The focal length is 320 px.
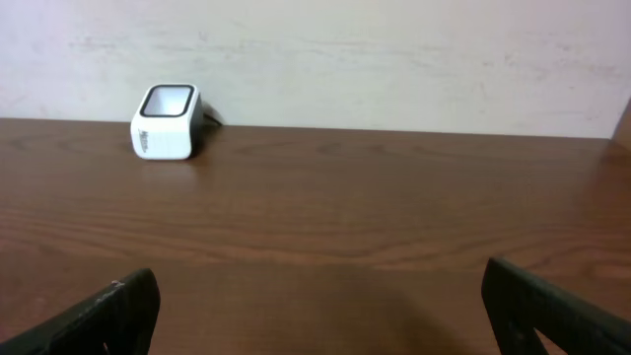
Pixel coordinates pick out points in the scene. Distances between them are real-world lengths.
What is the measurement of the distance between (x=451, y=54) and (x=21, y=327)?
0.636 metres

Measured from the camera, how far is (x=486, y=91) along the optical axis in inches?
22.21

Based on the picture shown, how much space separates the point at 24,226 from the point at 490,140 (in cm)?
69.6

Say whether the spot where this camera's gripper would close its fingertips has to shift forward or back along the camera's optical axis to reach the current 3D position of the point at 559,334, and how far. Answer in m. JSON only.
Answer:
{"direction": "back", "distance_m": 0.028}

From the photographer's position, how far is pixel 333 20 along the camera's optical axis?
51.8 centimetres

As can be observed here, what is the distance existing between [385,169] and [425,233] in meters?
0.144

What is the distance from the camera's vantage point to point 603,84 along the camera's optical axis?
0.549 m

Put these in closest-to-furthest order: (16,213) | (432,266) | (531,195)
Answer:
1. (432,266)
2. (16,213)
3. (531,195)

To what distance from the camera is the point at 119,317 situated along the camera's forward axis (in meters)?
0.075

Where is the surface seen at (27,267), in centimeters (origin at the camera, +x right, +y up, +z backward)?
(-27.8, -8.9, -30.8)

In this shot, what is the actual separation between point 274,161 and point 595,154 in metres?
0.544

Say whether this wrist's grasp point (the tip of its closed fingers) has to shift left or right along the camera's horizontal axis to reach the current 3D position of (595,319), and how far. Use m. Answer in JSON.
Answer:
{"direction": "right", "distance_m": 0.054}

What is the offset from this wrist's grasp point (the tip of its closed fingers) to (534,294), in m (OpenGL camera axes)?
(0.051, 0.008, 0.022)

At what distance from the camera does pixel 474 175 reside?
0.474 meters

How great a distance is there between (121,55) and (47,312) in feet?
1.486

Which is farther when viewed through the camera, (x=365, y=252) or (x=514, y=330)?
(x=365, y=252)

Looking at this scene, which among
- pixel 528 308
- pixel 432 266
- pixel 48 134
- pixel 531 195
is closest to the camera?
pixel 528 308

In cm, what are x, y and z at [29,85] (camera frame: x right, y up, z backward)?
(-53.1, 17.0, -59.4)

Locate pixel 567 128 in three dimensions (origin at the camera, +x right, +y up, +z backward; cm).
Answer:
(47.7, 8.9, -59.2)

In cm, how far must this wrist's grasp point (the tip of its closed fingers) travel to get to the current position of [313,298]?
20.5

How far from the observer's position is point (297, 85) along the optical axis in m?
0.574

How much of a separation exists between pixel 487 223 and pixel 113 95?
656mm

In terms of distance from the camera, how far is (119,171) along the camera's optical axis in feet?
1.522

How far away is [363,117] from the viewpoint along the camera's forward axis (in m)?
0.600

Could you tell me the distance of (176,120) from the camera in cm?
46.8

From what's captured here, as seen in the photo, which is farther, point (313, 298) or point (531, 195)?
point (531, 195)

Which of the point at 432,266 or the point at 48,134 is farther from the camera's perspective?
the point at 48,134
